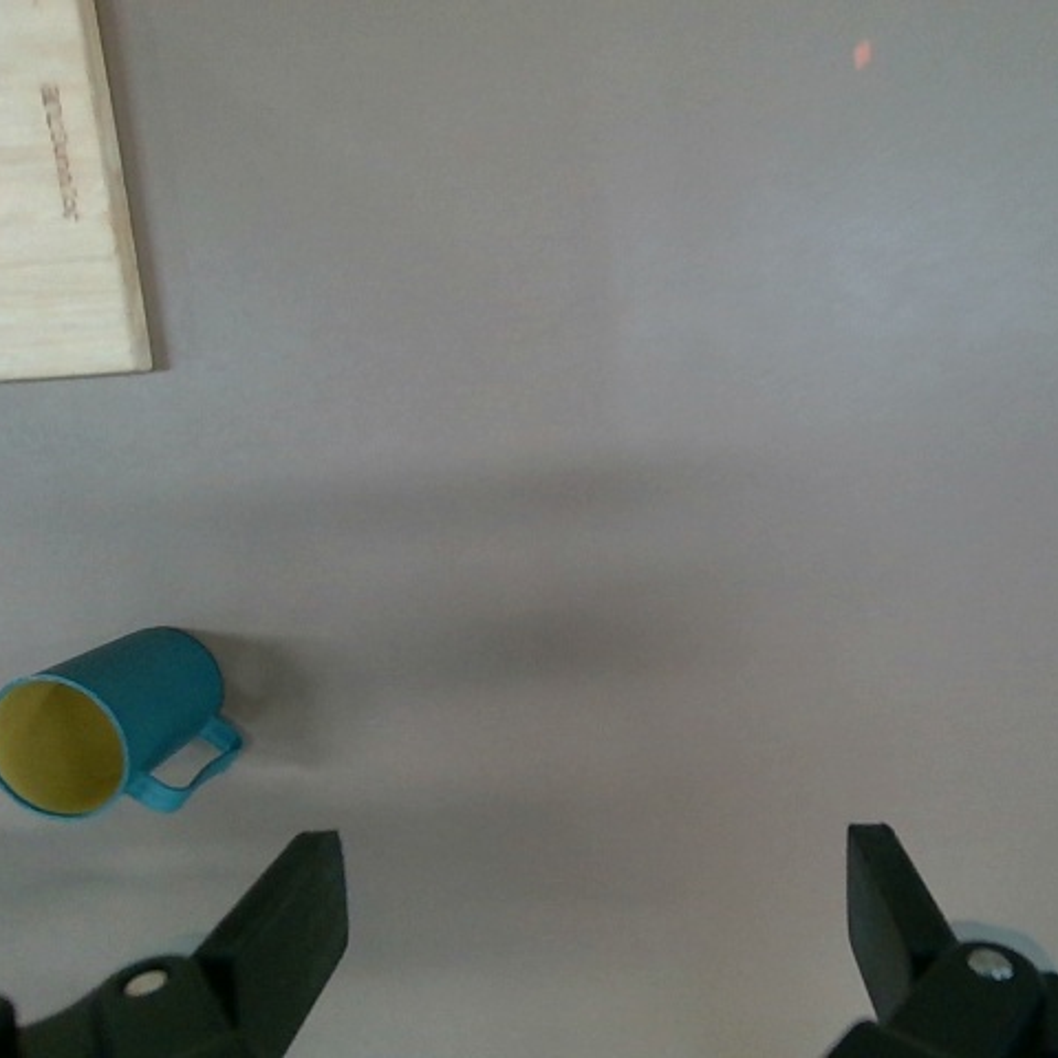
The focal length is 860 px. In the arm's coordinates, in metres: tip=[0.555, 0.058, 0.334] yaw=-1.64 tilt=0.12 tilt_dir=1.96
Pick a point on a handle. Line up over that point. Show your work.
Handle: at (150, 792)
Where the gripper would land: (691, 537)
Error right in the image ≈ -0.296 m
Error up in the image ≈ -0.132 m
Image right, in the arm's axes = (cos(yaw), sin(yaw)) = (cos(-1.64), sin(-1.64)) = (-0.069, -0.998)
Image up, in the arm's axes = (-sin(yaw), cos(yaw)) = (0.998, -0.069)
Move = error right × image right + error up × image up = -0.296 × (-0.069, -0.998) + (-0.132) × (0.998, -0.069) = (-0.111, 0.305) m
Goal = tip + move = (0.555, 0.058) + (-0.111, 0.305) = (0.444, 0.363) m
Length of the move = √((-0.111)² + 0.305²) = 0.325 m
Lined up before the move (within 0.02 m)? 0.325 ≥ 0.02, so no
